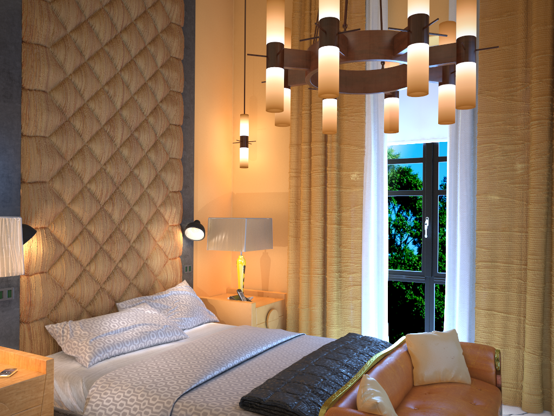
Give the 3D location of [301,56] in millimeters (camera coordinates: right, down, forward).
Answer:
(117, -785, 2327)

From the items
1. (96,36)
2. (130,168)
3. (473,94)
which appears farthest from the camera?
(130,168)

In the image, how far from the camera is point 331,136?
4.35 m

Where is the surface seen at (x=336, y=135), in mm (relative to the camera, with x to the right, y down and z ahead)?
(540, -748, 4333)

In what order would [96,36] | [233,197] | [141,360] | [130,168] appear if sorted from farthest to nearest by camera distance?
[233,197]
[130,168]
[96,36]
[141,360]

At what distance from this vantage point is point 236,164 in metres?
5.09

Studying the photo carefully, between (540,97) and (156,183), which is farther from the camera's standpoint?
(156,183)

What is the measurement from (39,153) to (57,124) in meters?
0.26

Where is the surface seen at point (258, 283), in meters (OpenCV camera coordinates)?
(-0.19, 0.67, 4.96)

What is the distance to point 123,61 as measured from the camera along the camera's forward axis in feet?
12.0

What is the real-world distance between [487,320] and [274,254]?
6.73ft

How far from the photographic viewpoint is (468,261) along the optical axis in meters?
3.83

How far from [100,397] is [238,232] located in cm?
200

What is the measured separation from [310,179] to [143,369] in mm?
2398

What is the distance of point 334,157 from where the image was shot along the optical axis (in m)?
4.33

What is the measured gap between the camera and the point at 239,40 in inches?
200

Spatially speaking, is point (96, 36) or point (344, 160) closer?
point (96, 36)

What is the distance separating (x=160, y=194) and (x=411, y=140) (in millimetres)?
2312

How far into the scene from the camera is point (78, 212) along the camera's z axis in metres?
3.33

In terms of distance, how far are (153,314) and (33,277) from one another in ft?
2.81

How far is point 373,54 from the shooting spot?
213 cm

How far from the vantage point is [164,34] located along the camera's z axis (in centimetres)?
407

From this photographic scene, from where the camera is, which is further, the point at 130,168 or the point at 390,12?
the point at 390,12
